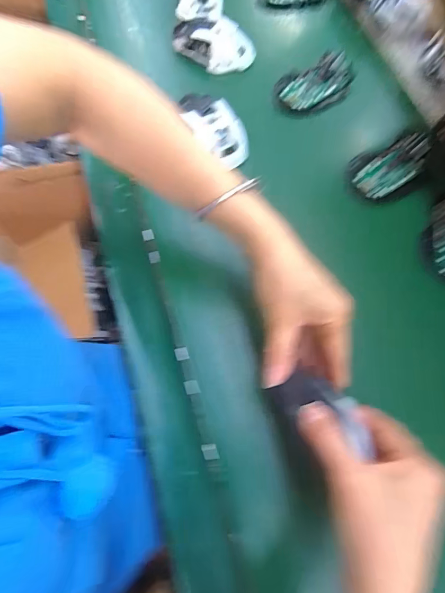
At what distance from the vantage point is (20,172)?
0.852m

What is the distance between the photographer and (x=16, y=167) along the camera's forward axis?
0.843 metres

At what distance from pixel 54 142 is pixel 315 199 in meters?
0.653

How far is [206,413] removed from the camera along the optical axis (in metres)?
0.336

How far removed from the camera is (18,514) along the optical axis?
0.211m

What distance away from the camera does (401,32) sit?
522 millimetres

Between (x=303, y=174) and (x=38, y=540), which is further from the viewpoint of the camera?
(x=303, y=174)

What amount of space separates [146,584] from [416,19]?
88.3 centimetres

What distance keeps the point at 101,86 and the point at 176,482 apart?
32.2 centimetres

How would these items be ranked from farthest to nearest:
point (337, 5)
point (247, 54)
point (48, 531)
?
point (337, 5) > point (247, 54) > point (48, 531)

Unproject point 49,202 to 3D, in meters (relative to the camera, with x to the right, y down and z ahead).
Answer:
(-0.415, -0.225, 0.861)

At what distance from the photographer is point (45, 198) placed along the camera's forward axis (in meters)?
0.857

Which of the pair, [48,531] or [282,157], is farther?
[282,157]

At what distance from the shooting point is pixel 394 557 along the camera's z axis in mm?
195

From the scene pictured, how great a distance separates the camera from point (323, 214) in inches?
24.43

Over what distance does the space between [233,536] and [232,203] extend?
0.272 metres

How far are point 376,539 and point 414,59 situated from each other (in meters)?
0.584

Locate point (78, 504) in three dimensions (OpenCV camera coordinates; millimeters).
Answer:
(-101, 146, 252)

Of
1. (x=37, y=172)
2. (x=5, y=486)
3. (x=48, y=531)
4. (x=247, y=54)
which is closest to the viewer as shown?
(x=5, y=486)

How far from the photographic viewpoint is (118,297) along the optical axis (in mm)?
378

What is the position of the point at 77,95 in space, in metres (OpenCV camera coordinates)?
(-0.105, -0.145, 0.260)

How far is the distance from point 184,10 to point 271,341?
51.8cm

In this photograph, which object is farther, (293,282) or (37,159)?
(37,159)
